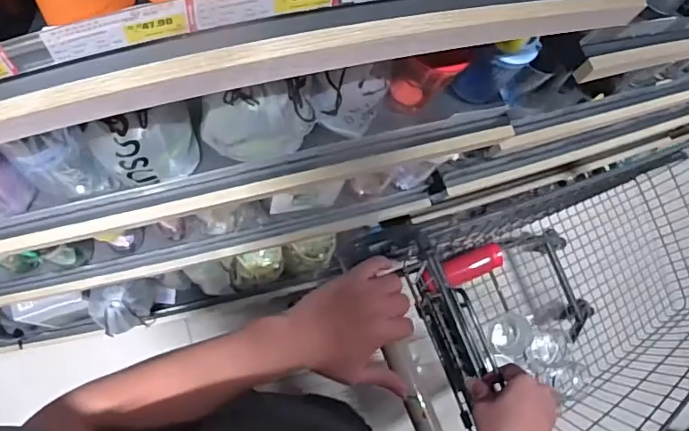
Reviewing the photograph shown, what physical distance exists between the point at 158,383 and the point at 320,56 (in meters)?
0.296

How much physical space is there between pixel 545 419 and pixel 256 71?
44.5cm

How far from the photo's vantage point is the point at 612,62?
539mm

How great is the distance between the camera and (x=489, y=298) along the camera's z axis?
3.671 feet

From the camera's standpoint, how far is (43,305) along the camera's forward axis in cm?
99.7

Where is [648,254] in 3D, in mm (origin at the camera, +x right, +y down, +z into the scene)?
(732, 104, 1169)

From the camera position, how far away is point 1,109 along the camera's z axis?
29.3cm

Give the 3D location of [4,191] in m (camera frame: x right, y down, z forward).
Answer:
(-0.360, -0.021, 0.503)

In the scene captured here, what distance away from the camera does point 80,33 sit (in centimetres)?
28.6

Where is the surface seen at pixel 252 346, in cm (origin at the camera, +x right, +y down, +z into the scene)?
(-8.1, 11.8, 48.0)

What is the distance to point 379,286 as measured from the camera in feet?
1.779

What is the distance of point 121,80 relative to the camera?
1.036ft

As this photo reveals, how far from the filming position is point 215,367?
0.458m

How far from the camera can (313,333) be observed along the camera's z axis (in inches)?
19.43
